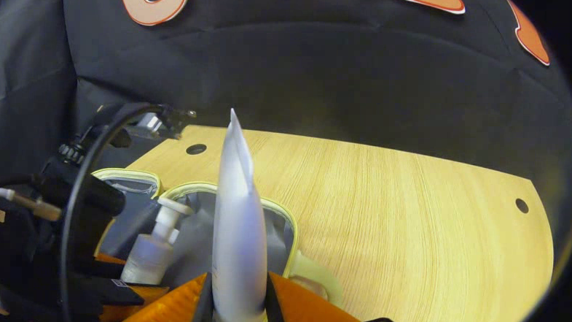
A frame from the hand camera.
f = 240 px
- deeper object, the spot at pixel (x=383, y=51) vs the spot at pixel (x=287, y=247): The spot at pixel (x=383, y=51)
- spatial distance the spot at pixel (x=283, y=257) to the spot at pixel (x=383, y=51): 429 millimeters
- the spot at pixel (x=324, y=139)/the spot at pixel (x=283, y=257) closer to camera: The spot at pixel (x=283, y=257)
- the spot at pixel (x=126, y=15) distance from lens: 405 millimeters
